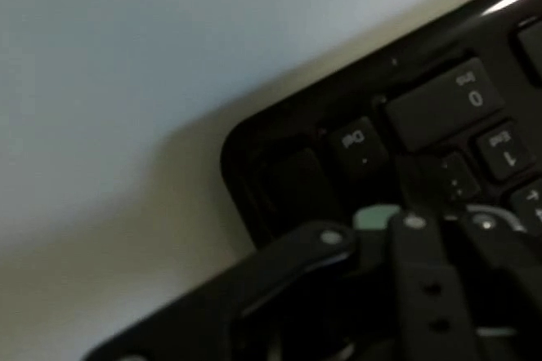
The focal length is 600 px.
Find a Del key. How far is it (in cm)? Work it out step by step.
Pixel: (355, 145)
Opposite edges: (345, 126), (371, 173)
Size in pixels = √((371 - 345)² + (173 - 126)²) = 54 px
Physical size ≈ 1.5 cm
Distance = focal length · physical size / size in pixels = 600 · 1.5 / 54 = 16.7 cm
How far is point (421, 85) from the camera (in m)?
0.177
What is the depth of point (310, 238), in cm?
11.8
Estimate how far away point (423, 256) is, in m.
0.113
